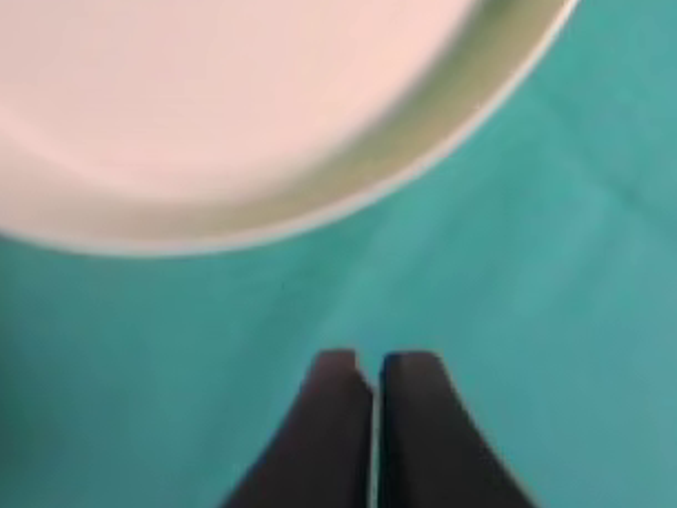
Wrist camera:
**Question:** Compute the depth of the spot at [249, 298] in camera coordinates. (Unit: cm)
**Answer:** 23.9 centimetres

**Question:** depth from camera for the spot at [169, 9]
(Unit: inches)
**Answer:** 9.0 inches

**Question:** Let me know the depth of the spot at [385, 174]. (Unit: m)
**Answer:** 0.223 metres

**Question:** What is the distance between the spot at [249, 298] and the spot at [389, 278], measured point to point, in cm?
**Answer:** 3.1 centimetres

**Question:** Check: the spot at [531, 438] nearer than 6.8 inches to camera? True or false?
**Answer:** false

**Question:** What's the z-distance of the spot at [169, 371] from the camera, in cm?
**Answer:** 23.9 centimetres

